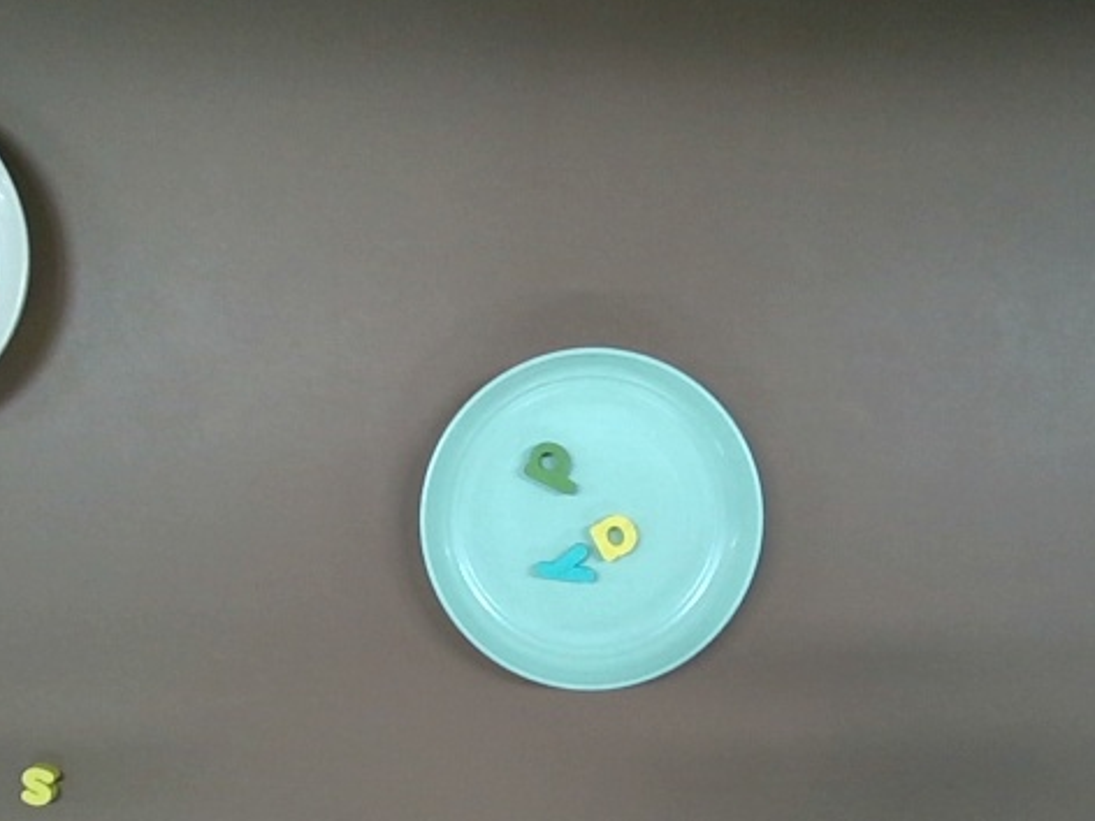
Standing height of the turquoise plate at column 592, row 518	0.021 metres
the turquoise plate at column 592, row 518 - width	0.198 metres
